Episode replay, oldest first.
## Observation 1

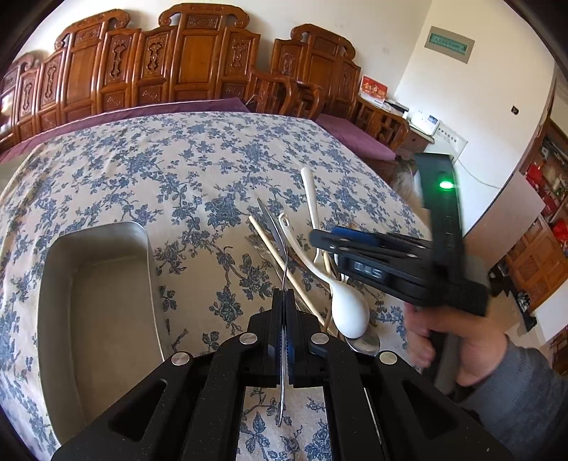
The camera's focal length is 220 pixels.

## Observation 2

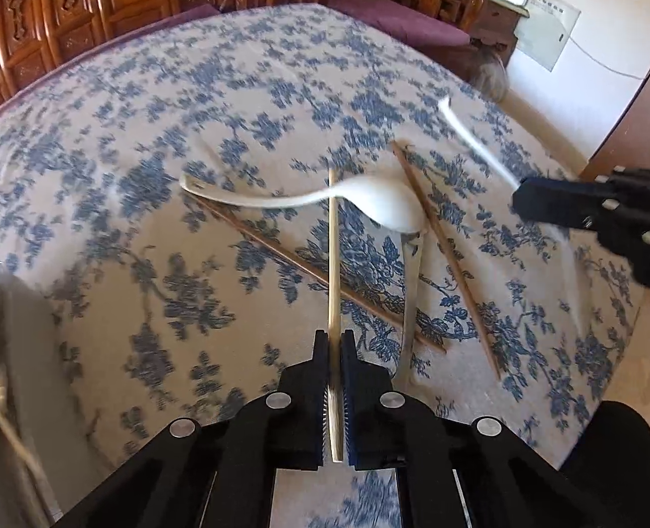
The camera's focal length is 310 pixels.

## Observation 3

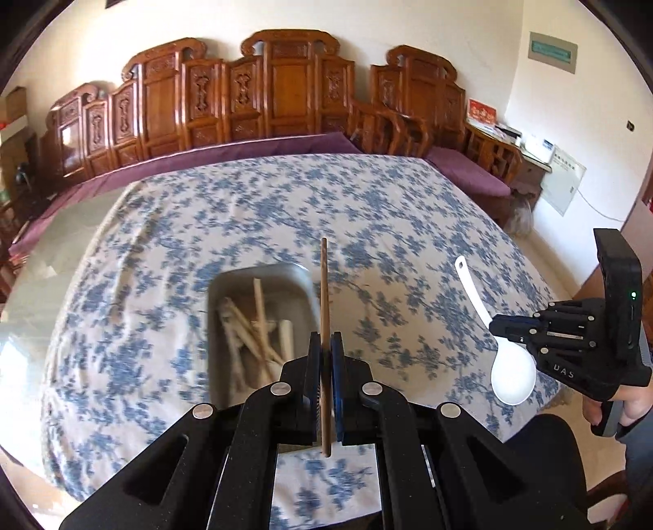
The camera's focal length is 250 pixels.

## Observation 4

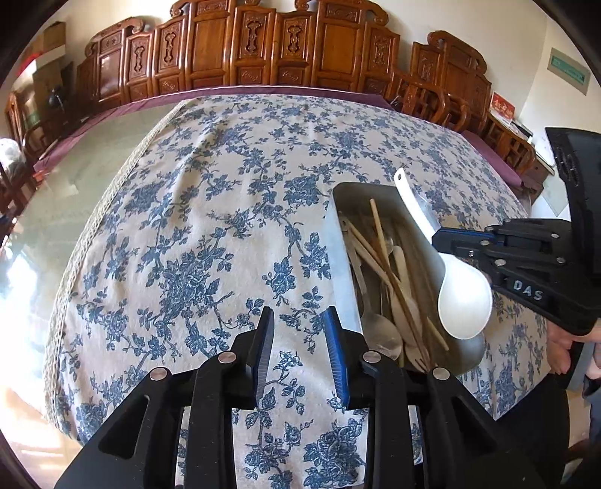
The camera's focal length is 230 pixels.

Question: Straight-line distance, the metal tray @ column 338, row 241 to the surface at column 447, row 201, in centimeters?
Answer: Approximately 28.2 cm

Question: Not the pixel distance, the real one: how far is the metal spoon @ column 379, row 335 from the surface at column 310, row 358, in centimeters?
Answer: Approximately 6.5 cm

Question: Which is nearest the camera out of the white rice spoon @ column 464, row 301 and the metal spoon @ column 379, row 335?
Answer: The white rice spoon

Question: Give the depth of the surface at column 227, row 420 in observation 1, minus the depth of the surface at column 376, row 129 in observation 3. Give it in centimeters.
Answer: -88.5 cm

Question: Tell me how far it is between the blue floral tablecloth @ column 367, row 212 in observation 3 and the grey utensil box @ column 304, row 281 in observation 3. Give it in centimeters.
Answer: Approximately 24.9 cm

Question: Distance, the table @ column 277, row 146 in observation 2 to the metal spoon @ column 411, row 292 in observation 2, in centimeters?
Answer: Approximately 15.8 cm

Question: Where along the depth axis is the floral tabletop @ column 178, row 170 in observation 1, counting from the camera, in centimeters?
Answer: Approximately 31.9 cm

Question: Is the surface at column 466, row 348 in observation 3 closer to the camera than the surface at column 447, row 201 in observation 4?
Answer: Yes

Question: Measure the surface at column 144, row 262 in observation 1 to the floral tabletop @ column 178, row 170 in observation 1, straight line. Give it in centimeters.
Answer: Approximately 18.5 cm

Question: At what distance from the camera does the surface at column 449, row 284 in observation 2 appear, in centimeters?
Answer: Approximately 19.2 cm

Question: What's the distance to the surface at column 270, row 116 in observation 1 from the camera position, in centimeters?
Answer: Approximately 62.9 cm

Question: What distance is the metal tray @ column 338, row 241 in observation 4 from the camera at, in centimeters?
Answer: Approximately 19.8 cm

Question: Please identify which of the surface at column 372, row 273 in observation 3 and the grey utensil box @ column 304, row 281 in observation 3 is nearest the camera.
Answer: The grey utensil box @ column 304, row 281 in observation 3

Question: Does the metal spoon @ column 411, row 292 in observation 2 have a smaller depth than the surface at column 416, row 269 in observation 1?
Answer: No

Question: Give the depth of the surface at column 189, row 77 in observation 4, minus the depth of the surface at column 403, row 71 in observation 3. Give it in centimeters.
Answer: -15.9 cm

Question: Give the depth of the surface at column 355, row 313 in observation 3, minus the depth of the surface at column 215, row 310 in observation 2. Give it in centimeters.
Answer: 15.6 cm

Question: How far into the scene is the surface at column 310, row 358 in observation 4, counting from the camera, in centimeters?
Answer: Approximately 18.2 cm

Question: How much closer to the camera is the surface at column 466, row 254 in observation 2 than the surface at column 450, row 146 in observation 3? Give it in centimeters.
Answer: 115.6 cm

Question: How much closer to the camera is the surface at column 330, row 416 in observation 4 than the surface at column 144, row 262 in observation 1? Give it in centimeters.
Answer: 4.6 cm

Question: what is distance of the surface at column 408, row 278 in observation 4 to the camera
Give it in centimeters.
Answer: Approximately 22.9 cm

